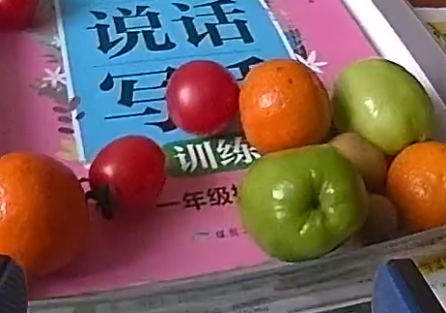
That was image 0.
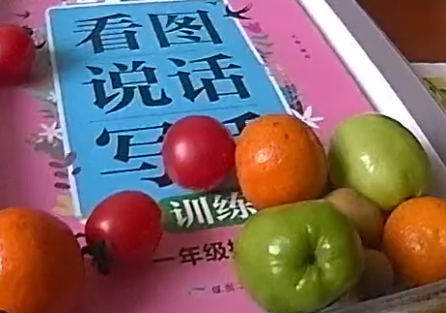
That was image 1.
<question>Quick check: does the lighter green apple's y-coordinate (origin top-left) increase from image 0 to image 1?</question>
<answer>Yes</answer>
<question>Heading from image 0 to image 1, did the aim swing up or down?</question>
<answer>Up</answer>
